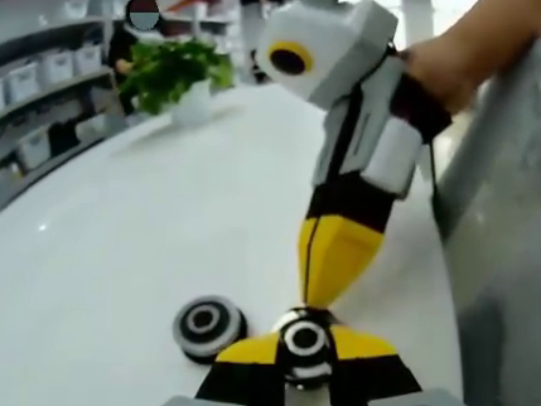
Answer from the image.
Operator: Which sits in front relative to the camera, point x=178, y=280 or point x=97, y=167? Tell me briefly.
Robot: Closer: point x=178, y=280
Operator: Is the gap between the camera and point x=179, y=251 smaller than 40 cm?
Robot: Yes.
Operator: Distance from camera: which is greater, point x=167, y=304 or point x=458, y=86? Answer in a sentence.
Robot: The farther one is point x=167, y=304.
Operator: How far does the camera sit from point x=450, y=20? I need it in centimeters. Tell me briefly.
Robot: About 321.5 cm.
Operator: Say the depth of point x=328, y=3. I need it in centimeters. Answer in a sentence.
Robot: Point x=328, y=3 sits about 11.6 cm away.
Operator: What's the straight distance from point x=179, y=251 over to point x=97, y=167? I need it in centimeters. Answer in a sentence.
Robot: My estimate is 57.9 cm.
